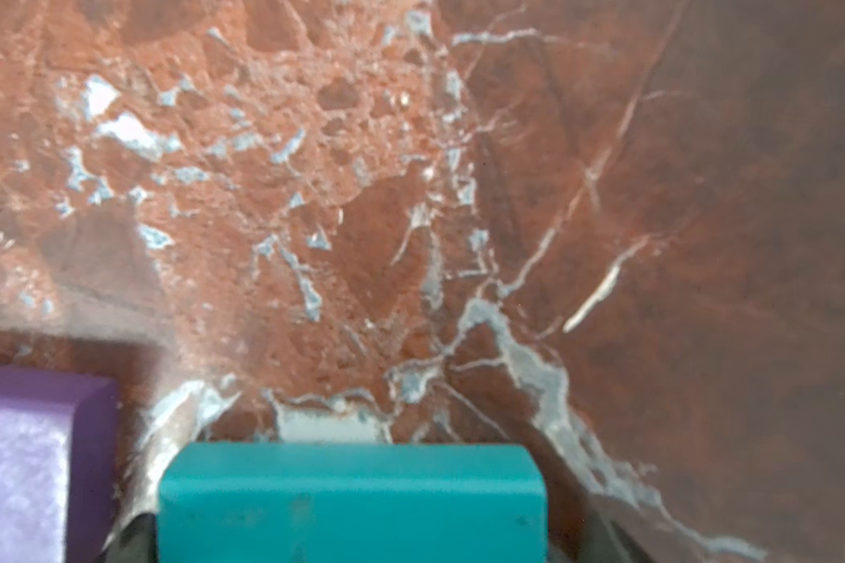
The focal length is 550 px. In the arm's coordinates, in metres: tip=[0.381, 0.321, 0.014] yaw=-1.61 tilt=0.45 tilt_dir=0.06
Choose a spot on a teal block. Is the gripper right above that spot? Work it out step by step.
Teal block: at (352, 556)
Going straight down, the gripper lands at: (372, 536)
Offset right in the image ≈ -0.002 m
Offset up in the image ≈ 0.003 m
Image right, in the arm's axes = (cos(yaw), sin(yaw)) = (cos(-1.61), sin(-1.61)) = (-0.039, -0.999)
Image up, in the arm's axes = (-sin(yaw), cos(yaw)) = (0.999, -0.039)
Move = offset right · image right + offset up · image up = -0.002 · (-0.039, -0.999) + 0.003 · (0.999, -0.039) = (0.003, 0.002) m
Target = tip + move = (0.381, 0.321) + (0.003, 0.002) = (0.384, 0.323) m
Distance to move = √(0.003² + 0.002²) = 0.004 m
Lined up (within 0.02 m)? 0.004 < 0.02, so yes
